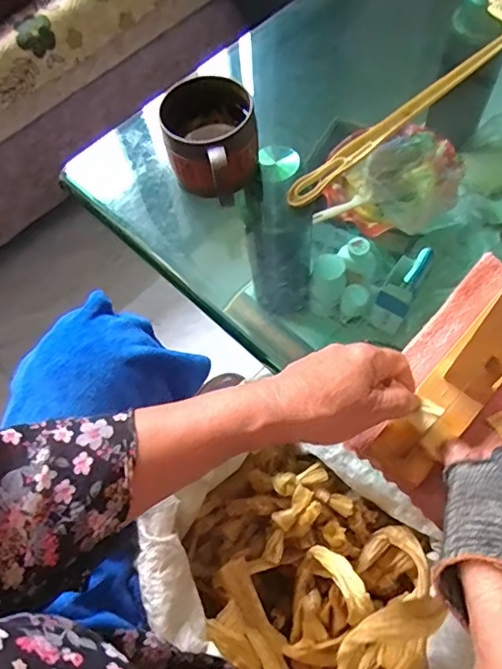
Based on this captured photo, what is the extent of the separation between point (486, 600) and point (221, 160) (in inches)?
15.55

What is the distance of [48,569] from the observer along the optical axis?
0.275m

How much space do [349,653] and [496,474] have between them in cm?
20.8

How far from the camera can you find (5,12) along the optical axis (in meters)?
0.797

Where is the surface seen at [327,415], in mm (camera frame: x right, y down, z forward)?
(47, 50, 313)

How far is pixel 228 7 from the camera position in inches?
40.51

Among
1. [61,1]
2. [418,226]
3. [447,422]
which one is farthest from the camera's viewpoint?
[61,1]

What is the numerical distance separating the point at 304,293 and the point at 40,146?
1.884 feet

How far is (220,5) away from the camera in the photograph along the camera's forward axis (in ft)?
3.334

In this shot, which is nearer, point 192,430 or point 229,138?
point 192,430

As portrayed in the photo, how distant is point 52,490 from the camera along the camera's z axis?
0.903 ft

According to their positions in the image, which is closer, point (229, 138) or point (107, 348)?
point (107, 348)

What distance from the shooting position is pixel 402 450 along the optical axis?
1.259ft

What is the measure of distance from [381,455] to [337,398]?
103 mm

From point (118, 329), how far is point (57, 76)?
0.639 meters

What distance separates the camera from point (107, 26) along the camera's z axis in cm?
87.3

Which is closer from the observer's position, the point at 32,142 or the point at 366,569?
the point at 366,569

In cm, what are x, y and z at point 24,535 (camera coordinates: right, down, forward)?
(-12.0, 10.6, 26.9)

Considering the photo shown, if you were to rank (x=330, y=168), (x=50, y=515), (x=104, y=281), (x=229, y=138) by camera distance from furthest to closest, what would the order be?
1. (x=104, y=281)
2. (x=330, y=168)
3. (x=229, y=138)
4. (x=50, y=515)

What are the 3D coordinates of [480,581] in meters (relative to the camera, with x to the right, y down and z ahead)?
(0.128, 0.138, 0.283)

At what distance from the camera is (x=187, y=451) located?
296 millimetres

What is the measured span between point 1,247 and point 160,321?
35.3 cm

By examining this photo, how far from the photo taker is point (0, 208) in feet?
3.124
